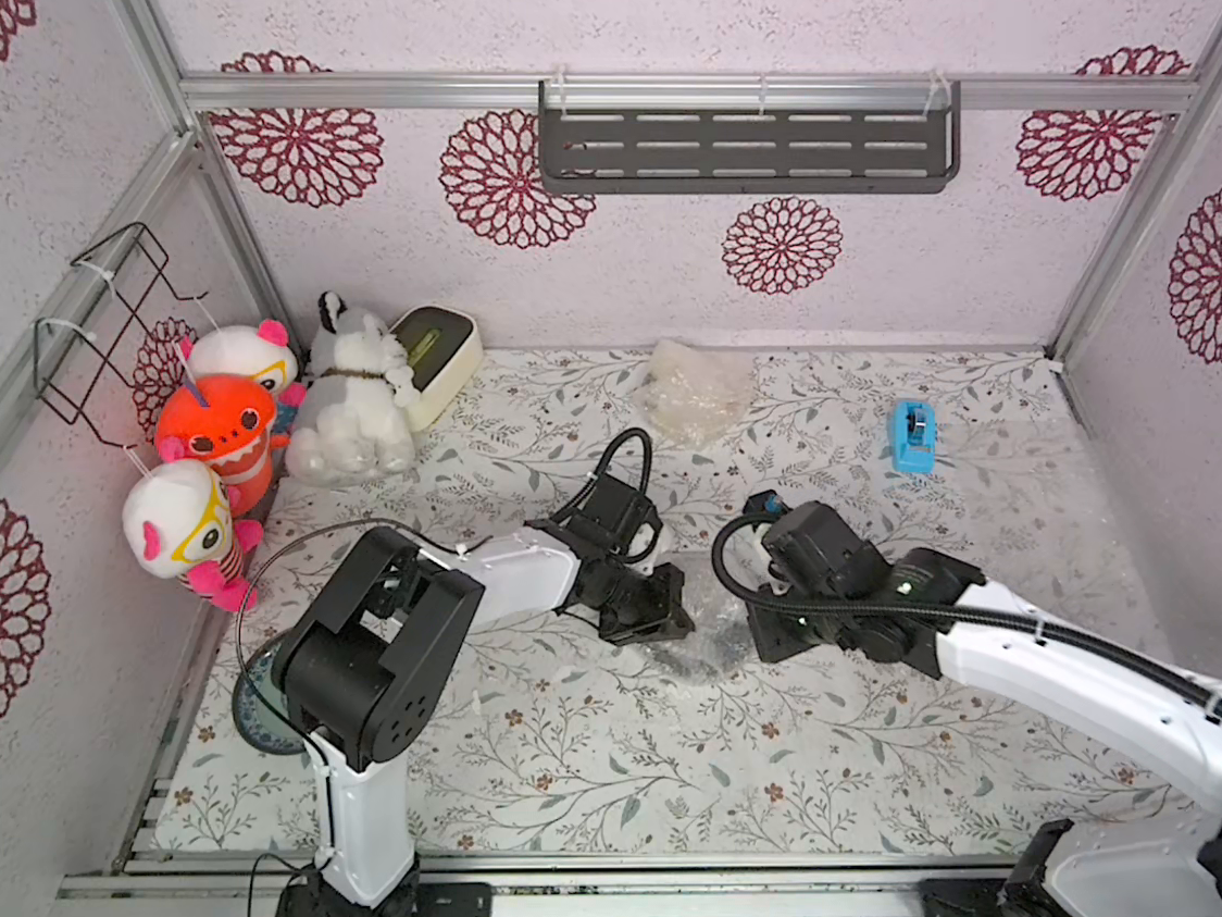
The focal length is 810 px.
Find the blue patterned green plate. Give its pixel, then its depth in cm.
(266, 711), 50.8 cm
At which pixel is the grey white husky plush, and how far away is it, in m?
(360, 383), 1.025 m
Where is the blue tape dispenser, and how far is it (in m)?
(915, 425), 1.098 m
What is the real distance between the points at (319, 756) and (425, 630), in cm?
12.8
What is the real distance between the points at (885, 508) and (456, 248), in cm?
69.1
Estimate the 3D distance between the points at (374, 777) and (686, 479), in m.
0.620
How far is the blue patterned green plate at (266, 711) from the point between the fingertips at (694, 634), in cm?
51.7
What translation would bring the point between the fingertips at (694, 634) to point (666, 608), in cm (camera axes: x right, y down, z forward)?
-3.4, -5.0, -9.2
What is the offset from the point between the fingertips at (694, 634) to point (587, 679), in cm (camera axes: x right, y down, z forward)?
-12.2, 4.8, -1.1
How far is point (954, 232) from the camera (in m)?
1.131
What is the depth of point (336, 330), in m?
1.019
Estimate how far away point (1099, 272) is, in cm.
115.0
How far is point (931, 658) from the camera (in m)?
0.566
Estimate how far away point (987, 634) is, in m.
0.530
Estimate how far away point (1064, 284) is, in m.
1.196
